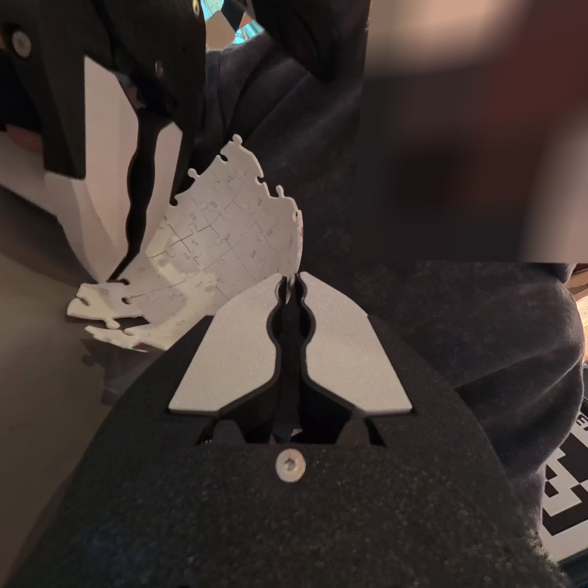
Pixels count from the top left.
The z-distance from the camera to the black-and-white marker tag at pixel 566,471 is 0.44 m.
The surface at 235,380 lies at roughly 0.07 m from the camera.
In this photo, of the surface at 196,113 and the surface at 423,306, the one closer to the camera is the surface at 196,113.
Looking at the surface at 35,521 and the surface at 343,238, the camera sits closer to the surface at 35,521.
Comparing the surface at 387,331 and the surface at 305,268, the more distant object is the surface at 305,268.
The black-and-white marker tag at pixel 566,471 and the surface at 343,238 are 0.60 m apart.
